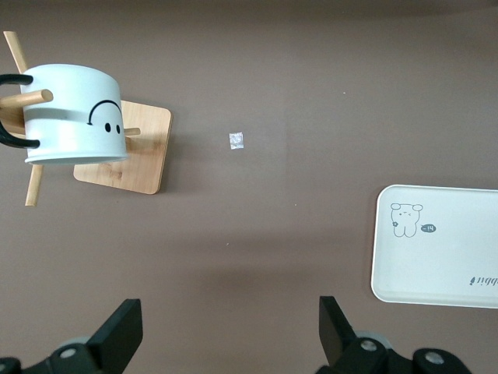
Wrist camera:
From the current fingertip position, the cup is reached by moving 154 millimetres to the left, 109 millimetres up and 122 millimetres forward.
Counting only the direction the gripper points, the small pale scrap is ahead of the jaw tips by 405 millimetres.
Aligning the fingers with the small pale scrap, as seen in the wrist camera, takes a vertical move of 123 millimetres up.
